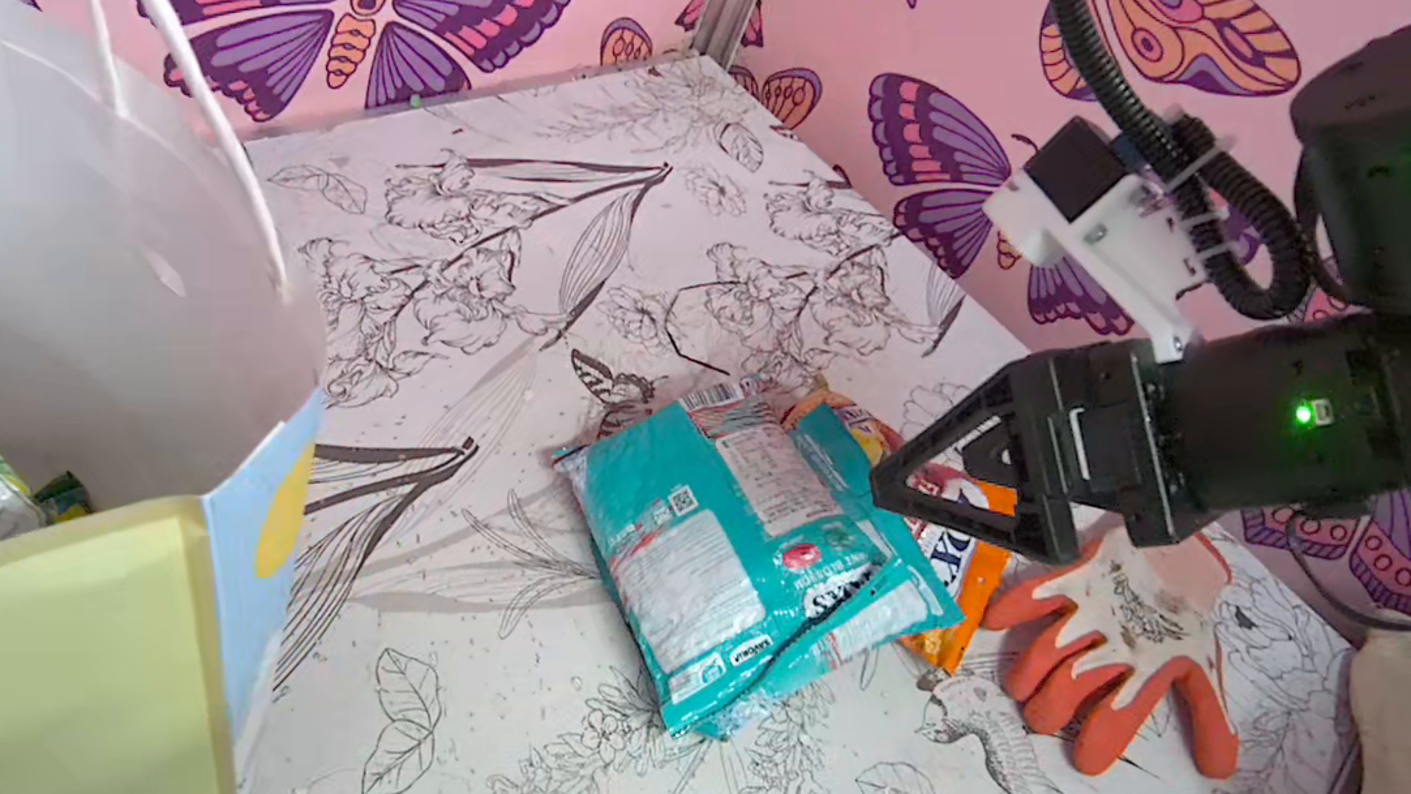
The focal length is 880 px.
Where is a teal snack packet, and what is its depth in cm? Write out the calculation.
Location: (736, 558)
Endpoints: (614, 596), (839, 502)
Size in the image = √((839 − 614)² + (596 − 502)²) = 244 px
True size ≈ 12.3 cm
Distance = focal length × true size / size in the image = 880 × 12.3 / 244 = 44.4 cm
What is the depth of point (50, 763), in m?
0.167
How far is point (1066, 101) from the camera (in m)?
0.685
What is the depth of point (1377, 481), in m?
0.272
